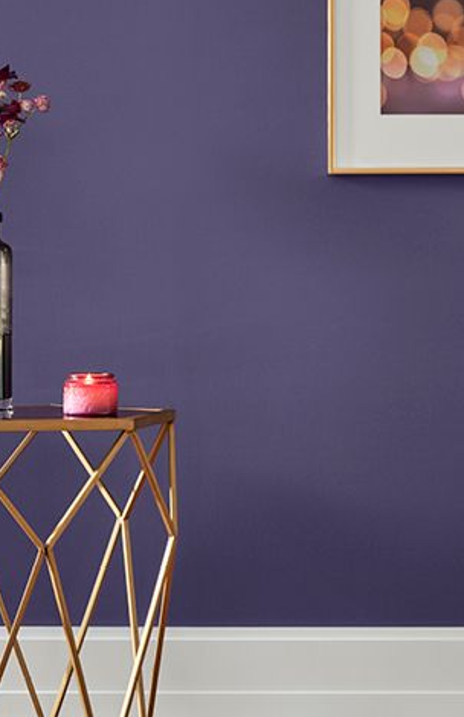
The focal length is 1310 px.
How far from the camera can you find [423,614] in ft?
8.82

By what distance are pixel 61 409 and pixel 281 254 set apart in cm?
58

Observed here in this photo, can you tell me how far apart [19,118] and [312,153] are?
596 mm

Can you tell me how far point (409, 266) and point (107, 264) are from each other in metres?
0.62

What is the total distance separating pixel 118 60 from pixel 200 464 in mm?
848

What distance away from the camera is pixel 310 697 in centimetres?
267

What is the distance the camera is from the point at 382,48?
265 cm

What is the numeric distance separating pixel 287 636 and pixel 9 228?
101 centimetres

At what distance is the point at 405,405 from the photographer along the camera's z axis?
2690 millimetres

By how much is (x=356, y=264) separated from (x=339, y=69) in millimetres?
400

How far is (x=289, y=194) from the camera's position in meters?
2.68

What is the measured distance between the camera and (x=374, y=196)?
2686 mm

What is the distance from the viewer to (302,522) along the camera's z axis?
8.83 feet

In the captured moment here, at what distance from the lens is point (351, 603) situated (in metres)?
2.69

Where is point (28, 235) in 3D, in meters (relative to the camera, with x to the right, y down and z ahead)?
(-0.42, -0.25, 2.70)

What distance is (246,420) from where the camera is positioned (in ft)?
8.85

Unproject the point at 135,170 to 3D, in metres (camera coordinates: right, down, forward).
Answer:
(-0.20, -0.39, 2.69)

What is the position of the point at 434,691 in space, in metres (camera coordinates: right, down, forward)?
(0.41, 0.67, 2.67)
